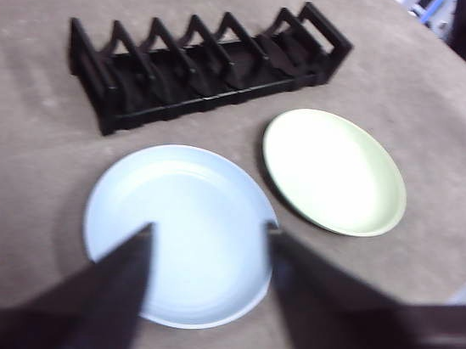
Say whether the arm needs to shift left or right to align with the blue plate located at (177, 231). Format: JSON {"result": "left"}
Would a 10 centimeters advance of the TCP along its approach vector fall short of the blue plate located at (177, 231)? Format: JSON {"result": true}
